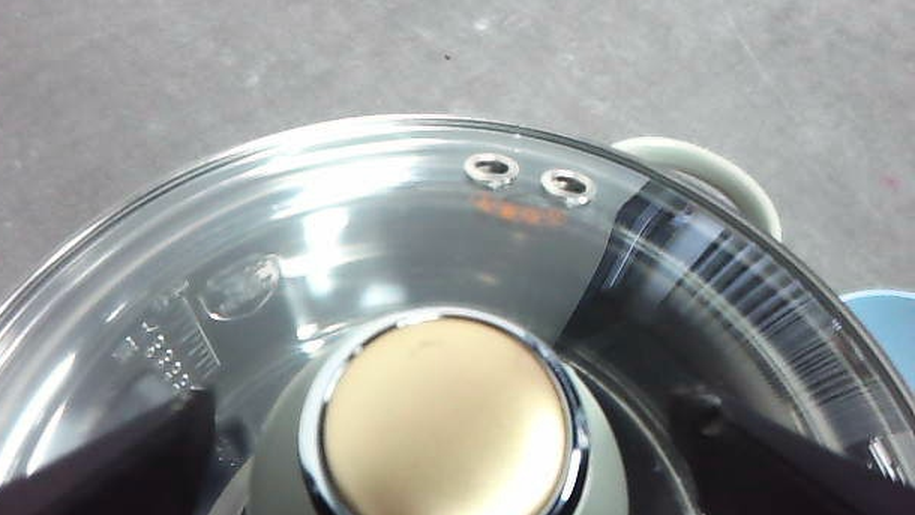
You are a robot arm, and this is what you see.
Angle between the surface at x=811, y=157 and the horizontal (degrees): 0°
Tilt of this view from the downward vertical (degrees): 34°
